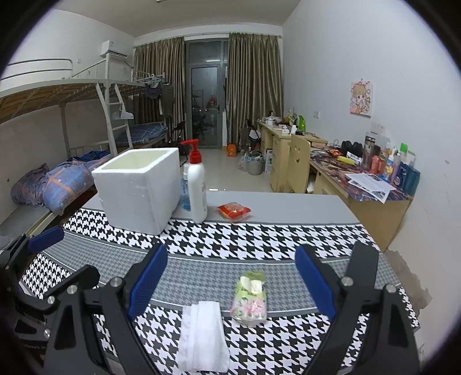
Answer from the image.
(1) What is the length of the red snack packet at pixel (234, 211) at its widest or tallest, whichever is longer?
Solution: It's about 7.6 centimetres long.
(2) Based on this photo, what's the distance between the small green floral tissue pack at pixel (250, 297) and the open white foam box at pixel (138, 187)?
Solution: Roughly 28.5 centimetres in a straight line.
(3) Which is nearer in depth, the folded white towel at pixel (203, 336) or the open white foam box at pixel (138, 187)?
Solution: The folded white towel, by the look of it.
